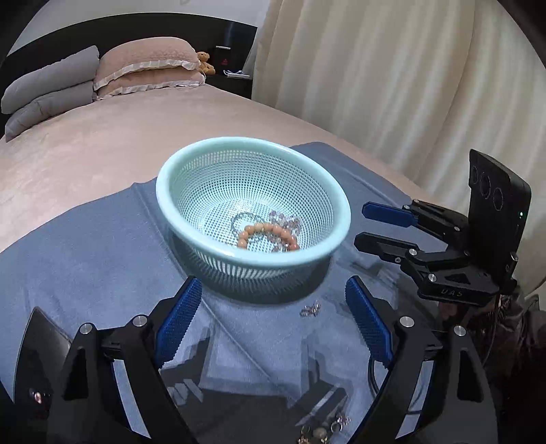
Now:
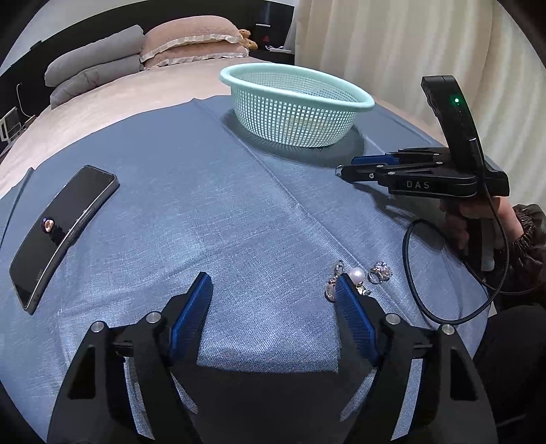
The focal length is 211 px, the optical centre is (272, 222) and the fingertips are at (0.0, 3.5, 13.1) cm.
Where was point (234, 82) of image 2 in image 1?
[171, 222]
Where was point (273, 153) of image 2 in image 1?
[232, 298]
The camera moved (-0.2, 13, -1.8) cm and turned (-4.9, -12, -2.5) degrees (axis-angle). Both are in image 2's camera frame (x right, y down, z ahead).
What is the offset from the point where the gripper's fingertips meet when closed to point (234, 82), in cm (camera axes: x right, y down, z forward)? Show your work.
Match in image 1: (171, 222)
Lens distortion: too large to triangulate
Depth ≈ 18.1 cm
Right of the camera ≈ -3.9 cm
Down from the camera ≈ -14.4 cm
From the fingertips = (right, down, depth) - fingertips = (-3.9, -14.4, 18.1) - (0.0, 3.5, 13.1) = (-3.9, -17.9, 5.0) cm
Between the fingers? no
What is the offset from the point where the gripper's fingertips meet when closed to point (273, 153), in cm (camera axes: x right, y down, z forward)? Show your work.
Match in image 1: (232, 298)
Lens distortion: small
Without the rotation = (232, 298) rotated by (4.9, 12, 2.5) degrees = (274, 276)
Parallax in y = 276 - 153 = 123 px
Pixels from centre = 276 - 222 = 54 px
Depth = (focal length · move down - pixels from centre · move ahead) / parallax = (211 · 13 - 54 · (-1.8)) / 123 = (2743 - (-97.2)) / 123 = 2840.2 / 123 = 23.1 cm
Right of the camera ≈ 0.2 cm
Down from the camera ≈ -7.8 cm
From the fingertips = (right, down, depth) - fingertips = (0.2, -7.8, 23.1) - (0.0, 3.5, 13.1) = (0.2, -11.3, 10.0) cm
Between the fingers? no
